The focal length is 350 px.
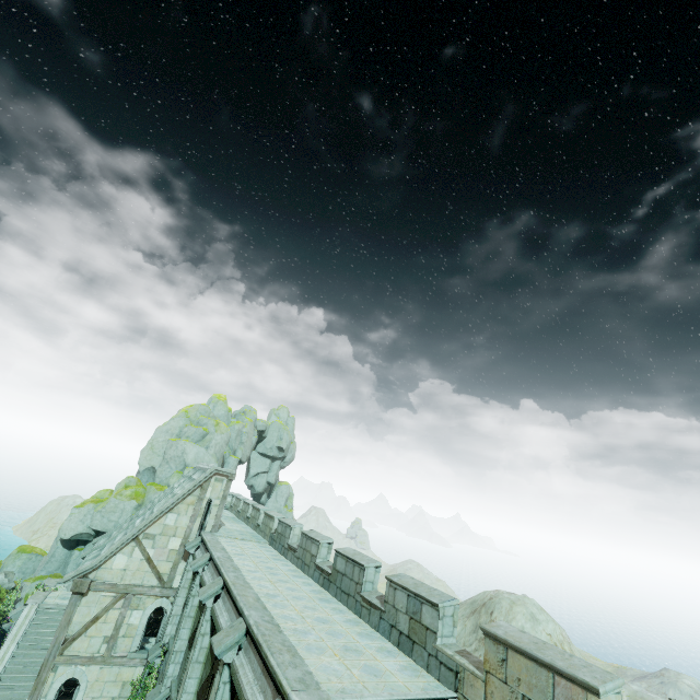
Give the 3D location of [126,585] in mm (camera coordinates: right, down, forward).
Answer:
(-10794, 11375, 16891)

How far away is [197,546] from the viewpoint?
18.0 m

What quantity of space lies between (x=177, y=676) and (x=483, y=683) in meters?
12.9

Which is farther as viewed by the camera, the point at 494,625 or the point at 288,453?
the point at 288,453

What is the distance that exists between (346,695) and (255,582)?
268 inches

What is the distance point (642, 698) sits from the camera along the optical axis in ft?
137

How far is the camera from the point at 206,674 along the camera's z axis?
1063 centimetres

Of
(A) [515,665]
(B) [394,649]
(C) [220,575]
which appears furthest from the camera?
(C) [220,575]

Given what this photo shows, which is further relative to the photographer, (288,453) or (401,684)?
(288,453)

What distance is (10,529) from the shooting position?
71.1 metres

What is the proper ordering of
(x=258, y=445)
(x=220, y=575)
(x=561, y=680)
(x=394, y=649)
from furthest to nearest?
(x=258, y=445) > (x=220, y=575) > (x=394, y=649) > (x=561, y=680)

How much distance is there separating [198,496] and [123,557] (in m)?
4.10

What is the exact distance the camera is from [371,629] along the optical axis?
32.9 feet

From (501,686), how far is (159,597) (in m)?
17.5

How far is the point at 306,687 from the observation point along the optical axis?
6.18 m

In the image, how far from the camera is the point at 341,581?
40.3 ft

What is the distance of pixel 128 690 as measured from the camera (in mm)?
16078

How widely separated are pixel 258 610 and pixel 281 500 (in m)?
49.3

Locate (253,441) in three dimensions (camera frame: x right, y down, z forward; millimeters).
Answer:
(-13033, 12297, 47125)

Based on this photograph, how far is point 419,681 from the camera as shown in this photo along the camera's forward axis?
24.7 feet

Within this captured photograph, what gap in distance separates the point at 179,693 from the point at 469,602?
131ft

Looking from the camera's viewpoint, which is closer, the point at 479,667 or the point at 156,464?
the point at 479,667

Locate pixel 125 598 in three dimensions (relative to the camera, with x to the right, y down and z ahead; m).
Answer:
(-10.79, 11.94, 16.80)
